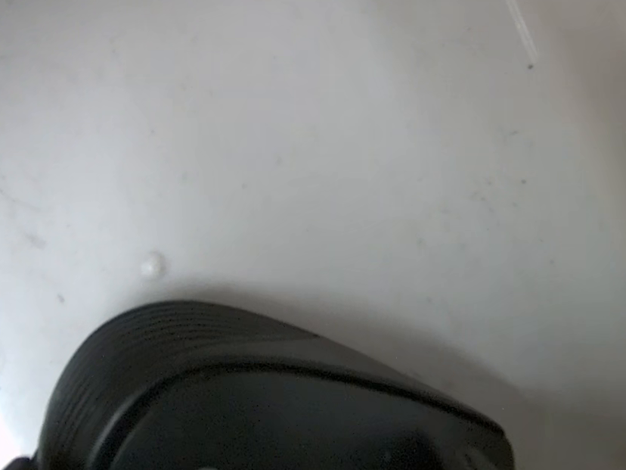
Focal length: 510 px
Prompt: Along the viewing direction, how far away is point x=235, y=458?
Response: 8.9cm

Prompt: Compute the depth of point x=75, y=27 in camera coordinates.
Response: 10.2cm

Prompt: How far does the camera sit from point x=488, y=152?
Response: 12.8cm

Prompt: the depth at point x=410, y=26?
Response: 12.1cm

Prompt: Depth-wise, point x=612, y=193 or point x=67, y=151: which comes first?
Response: point x=67, y=151

